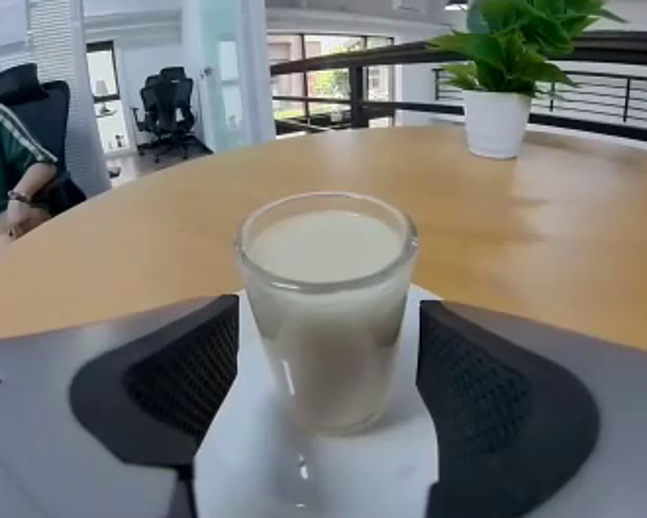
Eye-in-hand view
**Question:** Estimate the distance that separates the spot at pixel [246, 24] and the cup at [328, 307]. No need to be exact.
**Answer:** I get 197 cm.

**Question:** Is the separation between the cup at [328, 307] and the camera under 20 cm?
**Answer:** yes

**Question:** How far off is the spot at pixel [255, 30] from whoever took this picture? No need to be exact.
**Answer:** I'd estimate 141 cm.

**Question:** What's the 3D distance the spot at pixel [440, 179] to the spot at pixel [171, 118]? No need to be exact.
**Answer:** It comes to 393 cm.

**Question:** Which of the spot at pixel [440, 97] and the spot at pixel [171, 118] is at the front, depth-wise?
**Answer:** The spot at pixel [171, 118] is nearer.

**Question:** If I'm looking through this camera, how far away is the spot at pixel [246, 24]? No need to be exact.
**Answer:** That's 137 cm.

